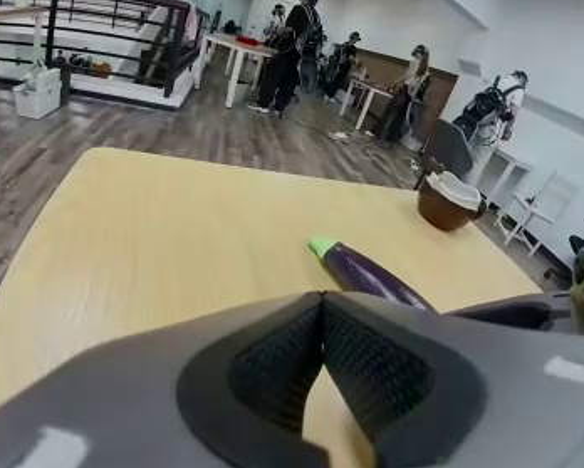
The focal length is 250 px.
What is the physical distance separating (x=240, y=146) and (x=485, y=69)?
3.43 meters

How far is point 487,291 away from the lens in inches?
11.14

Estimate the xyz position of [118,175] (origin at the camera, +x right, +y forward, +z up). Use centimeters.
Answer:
(-18.2, 23.6, 5.2)

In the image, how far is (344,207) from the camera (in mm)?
331

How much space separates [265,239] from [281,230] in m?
0.02

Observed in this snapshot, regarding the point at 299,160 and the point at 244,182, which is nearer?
the point at 244,182

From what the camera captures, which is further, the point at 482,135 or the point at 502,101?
the point at 482,135

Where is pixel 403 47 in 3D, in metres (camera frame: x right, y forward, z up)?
(2.198, 3.813, 3.638)

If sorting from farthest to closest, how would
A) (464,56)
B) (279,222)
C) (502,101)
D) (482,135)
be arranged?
(464,56)
(482,135)
(502,101)
(279,222)

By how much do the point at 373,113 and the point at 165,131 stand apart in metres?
4.50

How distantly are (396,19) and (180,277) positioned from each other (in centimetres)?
613.4

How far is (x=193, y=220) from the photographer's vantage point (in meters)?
0.23

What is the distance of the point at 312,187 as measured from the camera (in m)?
0.34

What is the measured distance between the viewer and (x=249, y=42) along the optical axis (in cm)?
261.6

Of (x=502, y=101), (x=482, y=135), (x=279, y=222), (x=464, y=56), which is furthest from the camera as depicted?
(x=464, y=56)

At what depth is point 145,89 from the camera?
2111 millimetres

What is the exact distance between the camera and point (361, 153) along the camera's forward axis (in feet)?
9.30

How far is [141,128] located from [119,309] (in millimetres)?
2102

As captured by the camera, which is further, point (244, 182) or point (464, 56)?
point (464, 56)

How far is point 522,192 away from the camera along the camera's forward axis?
7.739ft

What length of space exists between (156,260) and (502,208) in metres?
3.66

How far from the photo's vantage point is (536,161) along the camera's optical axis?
7.005ft

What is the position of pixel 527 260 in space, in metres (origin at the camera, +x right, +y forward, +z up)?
(2.331, 1.983, -0.408)
